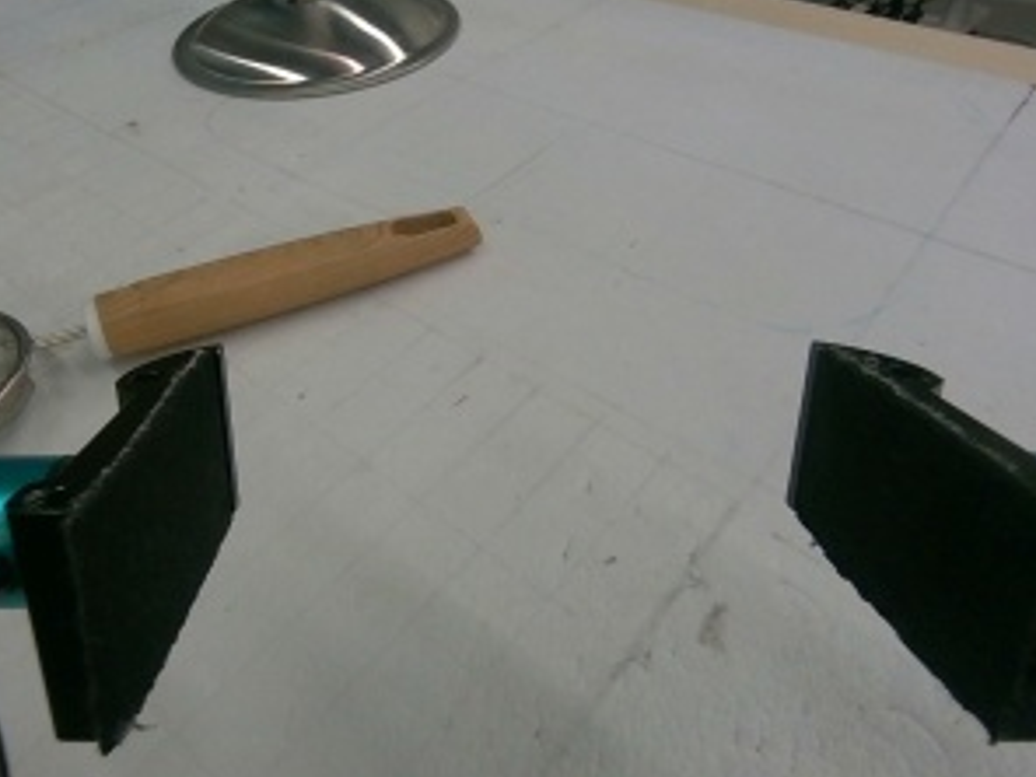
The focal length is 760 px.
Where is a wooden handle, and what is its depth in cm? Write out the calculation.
Location: (180, 306)
Edge pixels: (99, 329), (472, 223)
Size in the image = √((472 - 99)² + (329 - 223)²) = 388 px
Real size ≈ 11.6 cm
Depth = focal length · real size / size in the image = 760 · 11.6 / 388 = 22.7 cm
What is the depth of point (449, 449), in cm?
19.4
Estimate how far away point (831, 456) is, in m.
0.09
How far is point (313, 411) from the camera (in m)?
0.21
